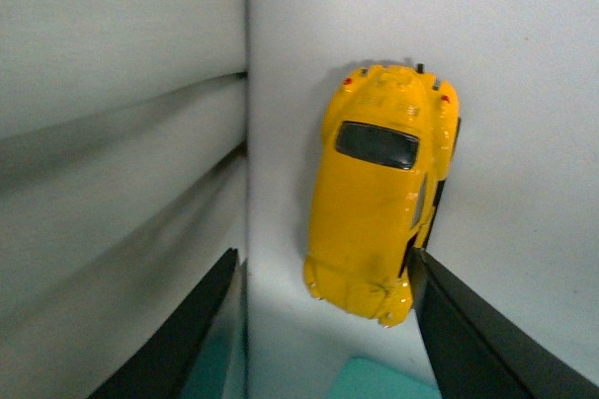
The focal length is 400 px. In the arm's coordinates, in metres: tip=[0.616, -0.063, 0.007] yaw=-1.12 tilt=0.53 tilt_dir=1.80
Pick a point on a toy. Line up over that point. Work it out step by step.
Toy: at (391, 122)
Where the gripper would land: (357, 201)
Gap right in the image ≈ 0.006 m
Gap up in the image ≈ 0.026 m
Image right, in the arm's axes = (cos(yaw), sin(yaw)) = (cos(-1.12), sin(-1.12)) = (0.436, -0.900)
Image up, in the arm's axes = (-sin(yaw), cos(yaw)) = (0.900, 0.436)
Move = gap right × image right + gap up × image up = 0.006 × (0.436, -0.900) + 0.026 × (0.900, 0.436) = (0.026, 0.006) m
Target = tip + move = (0.616, -0.063) + (0.026, 0.006) = (0.642, -0.057) m
Length of the move = √(0.026² + 0.006²) = 0.027 m
Already lined up (within 0.02 m)? 0.027 ≥ 0.02, so no
